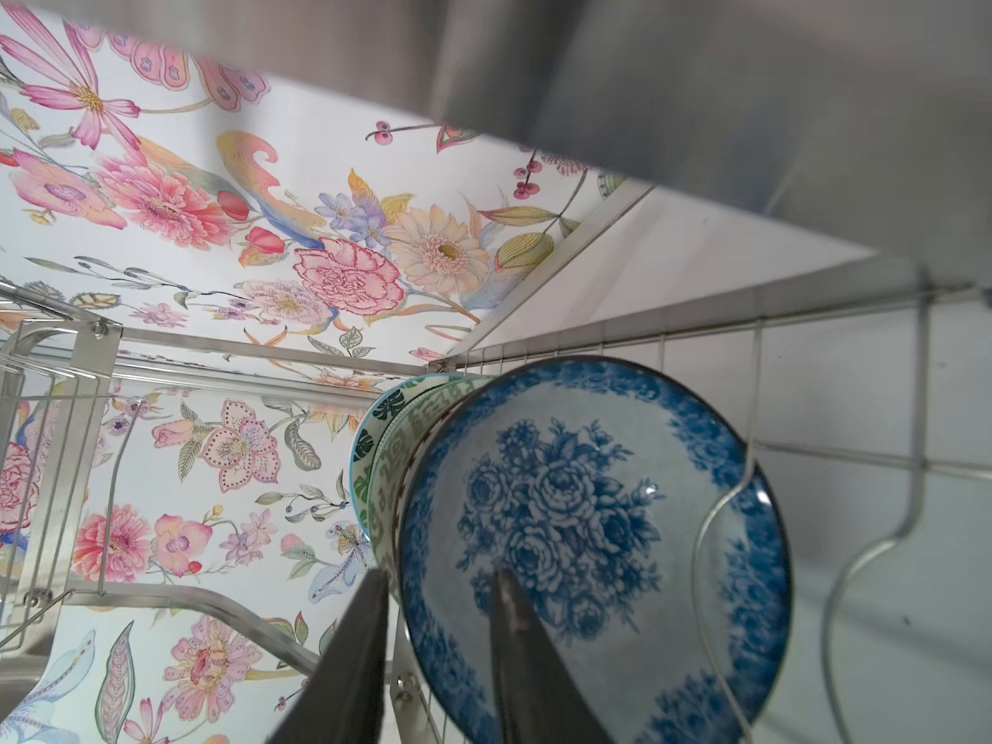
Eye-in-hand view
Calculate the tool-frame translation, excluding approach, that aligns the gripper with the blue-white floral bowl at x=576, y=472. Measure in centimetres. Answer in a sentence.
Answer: Move the gripper 5.9 centimetres to the right and 2.9 centimetres down.
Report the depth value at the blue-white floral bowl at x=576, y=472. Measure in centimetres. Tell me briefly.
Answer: Roughly 16.8 centimetres from the viewpoint.
